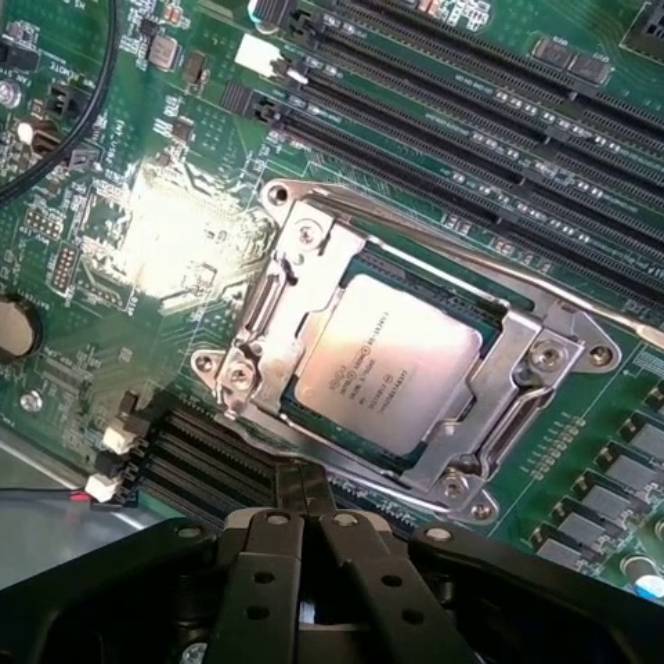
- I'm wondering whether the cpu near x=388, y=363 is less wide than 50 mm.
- Yes
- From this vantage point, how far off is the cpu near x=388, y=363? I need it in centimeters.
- Around 14.8 cm
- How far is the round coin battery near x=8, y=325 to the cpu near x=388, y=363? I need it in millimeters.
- Around 124 mm
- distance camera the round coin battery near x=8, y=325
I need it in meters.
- Around 0.182 m
